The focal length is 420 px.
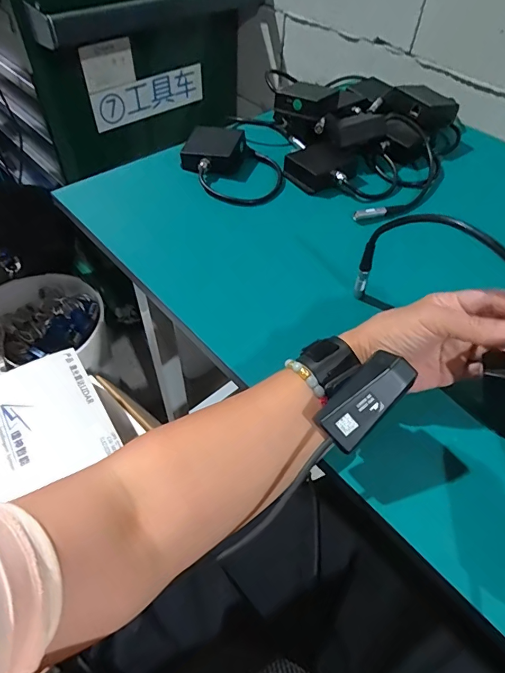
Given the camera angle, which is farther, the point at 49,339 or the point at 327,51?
the point at 49,339

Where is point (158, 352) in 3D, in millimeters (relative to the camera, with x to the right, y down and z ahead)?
(-170, 28, 763)

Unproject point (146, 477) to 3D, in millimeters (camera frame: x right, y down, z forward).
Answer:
(-64, 85, 255)

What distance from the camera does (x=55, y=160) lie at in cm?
98.4

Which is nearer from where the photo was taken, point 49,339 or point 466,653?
point 466,653

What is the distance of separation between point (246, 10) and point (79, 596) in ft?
3.44

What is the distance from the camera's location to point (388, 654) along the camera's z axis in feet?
1.32

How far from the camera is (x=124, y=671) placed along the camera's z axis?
318mm

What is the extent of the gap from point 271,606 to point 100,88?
855 millimetres

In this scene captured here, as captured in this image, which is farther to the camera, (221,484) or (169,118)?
(169,118)

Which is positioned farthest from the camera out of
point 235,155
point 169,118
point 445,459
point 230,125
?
point 169,118

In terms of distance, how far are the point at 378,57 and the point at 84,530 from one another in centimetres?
83.7

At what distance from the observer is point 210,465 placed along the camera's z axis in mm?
264

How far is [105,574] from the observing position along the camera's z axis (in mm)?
222

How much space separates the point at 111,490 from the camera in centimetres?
24.3

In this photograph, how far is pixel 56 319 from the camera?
989 millimetres

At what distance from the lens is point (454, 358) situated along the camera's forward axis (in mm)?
338

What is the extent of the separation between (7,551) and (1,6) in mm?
759

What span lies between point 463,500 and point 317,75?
823 millimetres

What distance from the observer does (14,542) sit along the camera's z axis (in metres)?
0.19

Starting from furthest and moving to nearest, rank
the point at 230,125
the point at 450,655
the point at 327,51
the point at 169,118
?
the point at 169,118 → the point at 327,51 → the point at 230,125 → the point at 450,655

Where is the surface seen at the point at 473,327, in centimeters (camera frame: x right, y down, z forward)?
(15.3, -0.6, 29.2)

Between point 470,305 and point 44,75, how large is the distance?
2.707 ft
